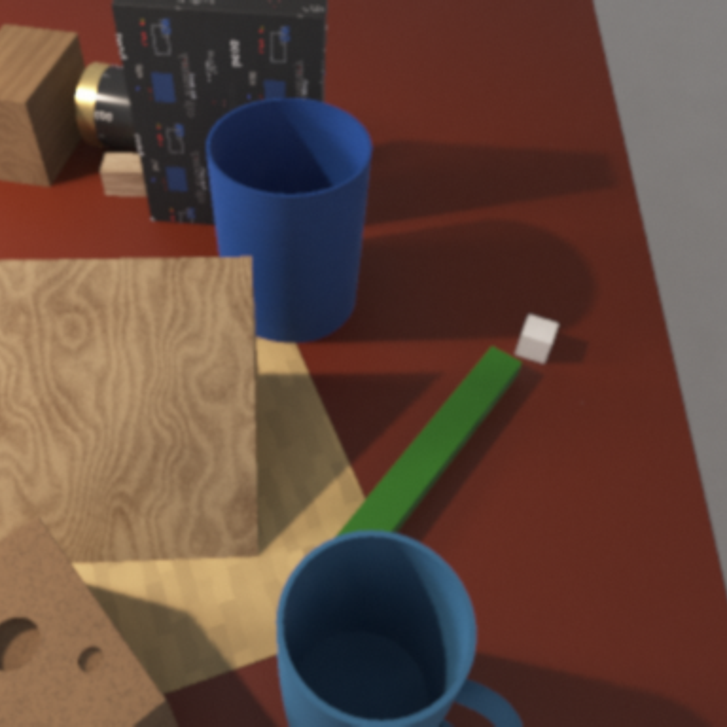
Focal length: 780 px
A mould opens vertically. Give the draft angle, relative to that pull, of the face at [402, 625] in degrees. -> 2°
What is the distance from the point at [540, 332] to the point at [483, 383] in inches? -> 2.3 inches
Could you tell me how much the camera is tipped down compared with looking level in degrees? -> 50°
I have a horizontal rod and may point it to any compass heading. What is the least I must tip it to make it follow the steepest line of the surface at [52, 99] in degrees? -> 90°
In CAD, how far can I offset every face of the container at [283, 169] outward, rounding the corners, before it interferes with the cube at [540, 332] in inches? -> 4.7 inches
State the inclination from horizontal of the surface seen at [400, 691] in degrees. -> 0°
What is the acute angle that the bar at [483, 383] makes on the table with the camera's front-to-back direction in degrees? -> 31°
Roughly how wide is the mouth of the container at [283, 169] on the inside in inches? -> 3.8 inches
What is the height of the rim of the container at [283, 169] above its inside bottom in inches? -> 5.0 inches
